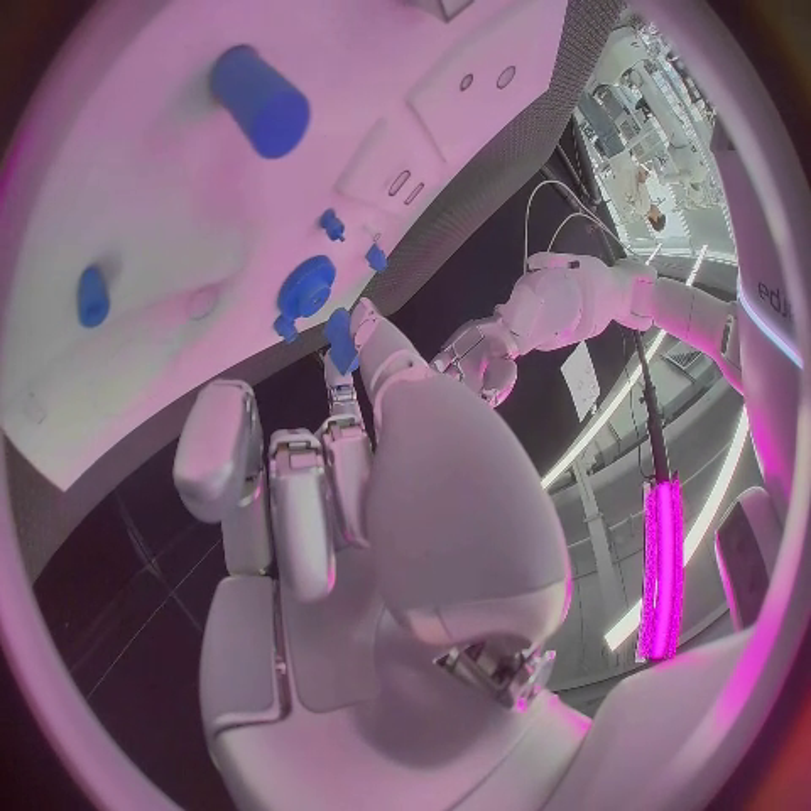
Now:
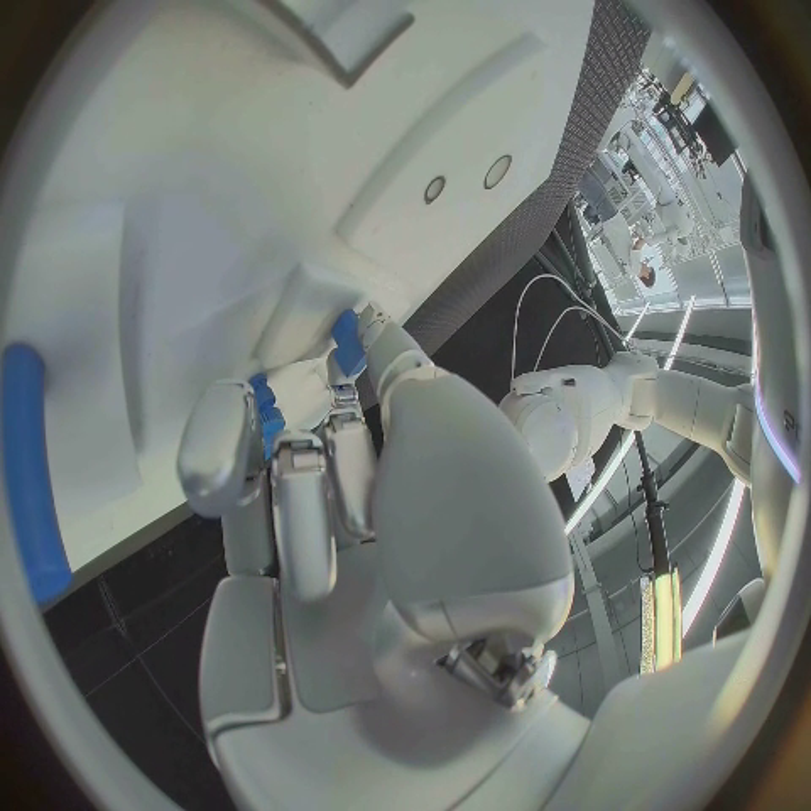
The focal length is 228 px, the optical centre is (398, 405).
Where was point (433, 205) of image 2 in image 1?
[463, 94]
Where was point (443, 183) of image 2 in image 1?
[472, 77]
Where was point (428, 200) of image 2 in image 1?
[462, 89]
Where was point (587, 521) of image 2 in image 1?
[590, 452]
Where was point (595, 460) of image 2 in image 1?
[600, 382]
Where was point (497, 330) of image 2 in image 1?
[505, 241]
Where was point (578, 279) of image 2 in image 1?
[583, 194]
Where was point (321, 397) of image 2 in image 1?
[358, 270]
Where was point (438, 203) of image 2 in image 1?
[466, 93]
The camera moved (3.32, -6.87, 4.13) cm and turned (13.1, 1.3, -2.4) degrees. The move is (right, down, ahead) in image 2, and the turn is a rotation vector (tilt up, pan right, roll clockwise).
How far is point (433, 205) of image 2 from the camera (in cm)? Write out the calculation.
Same point in image 1: (463, 94)
Lens distortion: too large to triangulate
Depth: about 9.7 cm
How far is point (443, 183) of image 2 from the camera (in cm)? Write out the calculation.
Same point in image 1: (472, 77)
Lens distortion: too large to triangulate
Depth: about 8.7 cm
